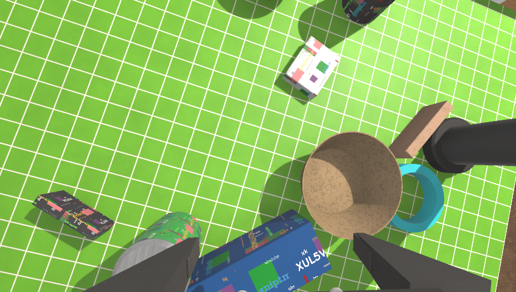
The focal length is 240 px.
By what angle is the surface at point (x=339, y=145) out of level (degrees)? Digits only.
72
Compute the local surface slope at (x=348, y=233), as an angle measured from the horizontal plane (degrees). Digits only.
76
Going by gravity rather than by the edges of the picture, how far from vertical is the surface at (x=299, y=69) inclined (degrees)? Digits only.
90
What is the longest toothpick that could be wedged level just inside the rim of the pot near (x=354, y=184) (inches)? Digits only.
5.2
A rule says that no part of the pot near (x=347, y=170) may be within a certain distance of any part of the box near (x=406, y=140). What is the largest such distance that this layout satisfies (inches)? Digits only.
1.5
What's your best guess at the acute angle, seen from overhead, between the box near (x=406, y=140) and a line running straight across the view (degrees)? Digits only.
46
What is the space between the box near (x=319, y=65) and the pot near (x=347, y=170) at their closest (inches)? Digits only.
2.7
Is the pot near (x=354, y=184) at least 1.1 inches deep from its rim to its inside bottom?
Yes.
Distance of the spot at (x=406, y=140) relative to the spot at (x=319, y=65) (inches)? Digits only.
6.7
